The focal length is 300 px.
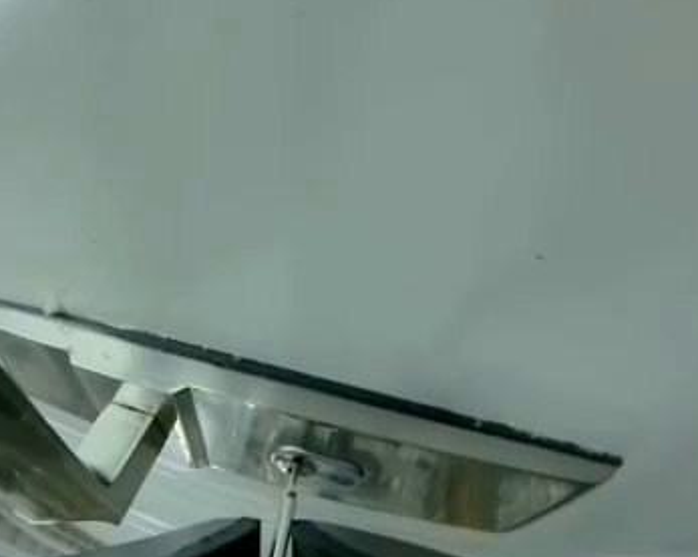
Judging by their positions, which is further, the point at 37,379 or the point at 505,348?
the point at 37,379

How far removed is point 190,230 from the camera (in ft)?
0.219

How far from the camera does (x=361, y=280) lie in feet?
0.229

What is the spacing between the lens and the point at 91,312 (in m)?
0.081

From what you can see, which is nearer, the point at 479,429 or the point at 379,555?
the point at 379,555

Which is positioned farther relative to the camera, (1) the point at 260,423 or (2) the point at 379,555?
(1) the point at 260,423

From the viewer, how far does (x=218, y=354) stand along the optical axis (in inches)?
3.35

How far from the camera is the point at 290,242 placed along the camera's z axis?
0.220 ft

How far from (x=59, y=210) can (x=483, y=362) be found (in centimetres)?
12.4

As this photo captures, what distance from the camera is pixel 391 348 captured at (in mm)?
78

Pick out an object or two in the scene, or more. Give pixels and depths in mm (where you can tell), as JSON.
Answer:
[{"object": "keyhole", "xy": [298, 463]}, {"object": "steel lock plate", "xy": [475, 483], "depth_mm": 106}, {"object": "thin metal key", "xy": [278, 539]}]

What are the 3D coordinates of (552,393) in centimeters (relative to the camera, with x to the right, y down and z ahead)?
(6.0, 2.9, 7.9)

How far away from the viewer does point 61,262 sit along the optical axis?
0.072 metres

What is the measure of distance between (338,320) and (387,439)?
0.136ft

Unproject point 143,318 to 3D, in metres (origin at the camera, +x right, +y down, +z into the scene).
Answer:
(-0.064, 0.010, 0.081)

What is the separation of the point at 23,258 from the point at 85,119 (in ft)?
0.196

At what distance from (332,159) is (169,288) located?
54 mm

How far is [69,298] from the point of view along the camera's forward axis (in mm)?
78
